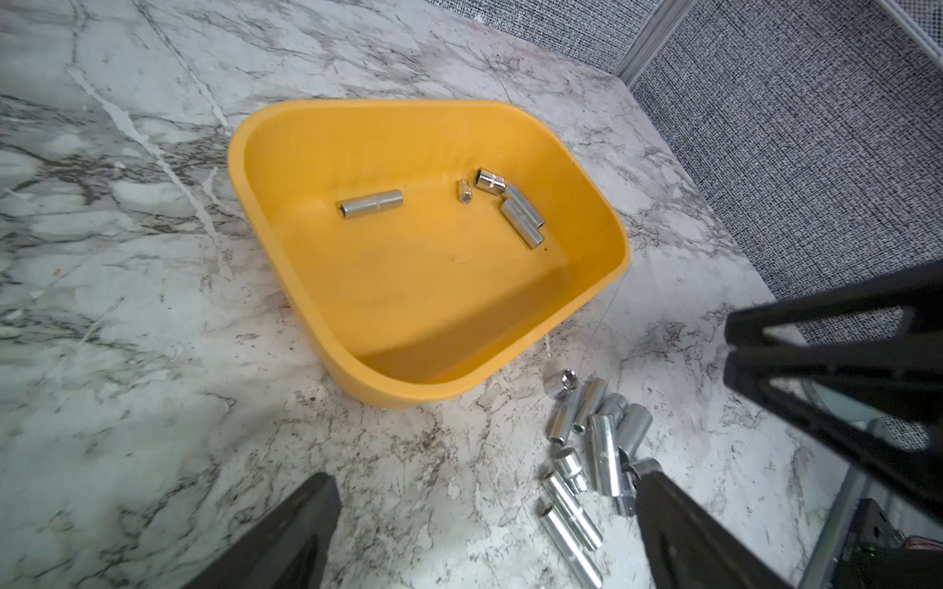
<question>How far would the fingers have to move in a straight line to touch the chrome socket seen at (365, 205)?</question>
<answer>About 0.181 m.</answer>
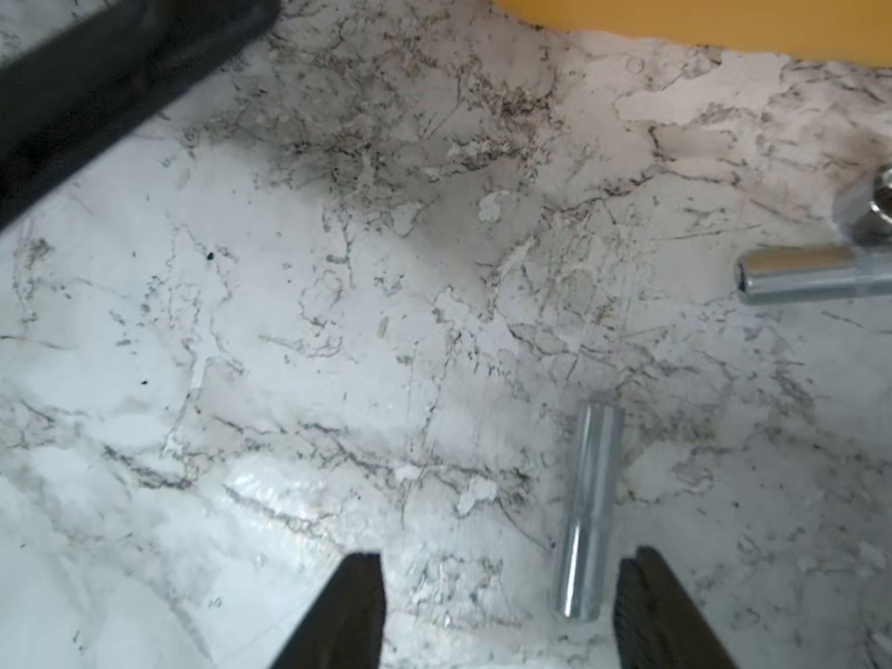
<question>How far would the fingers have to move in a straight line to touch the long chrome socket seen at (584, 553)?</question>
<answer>About 0.051 m.</answer>
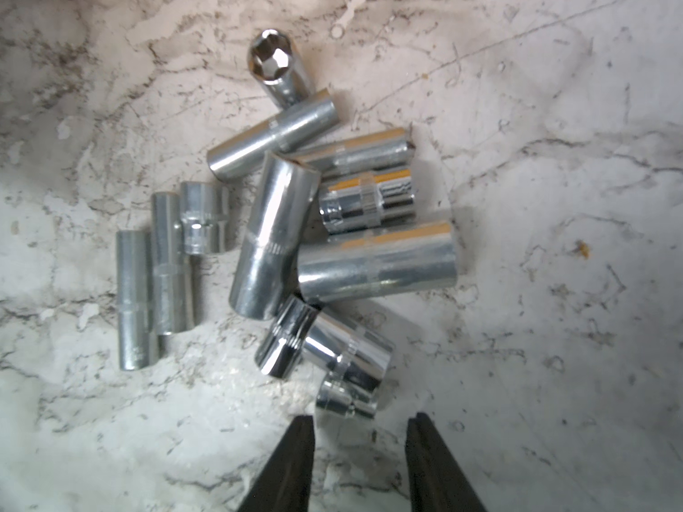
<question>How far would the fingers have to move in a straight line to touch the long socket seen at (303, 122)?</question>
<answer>About 0.099 m.</answer>
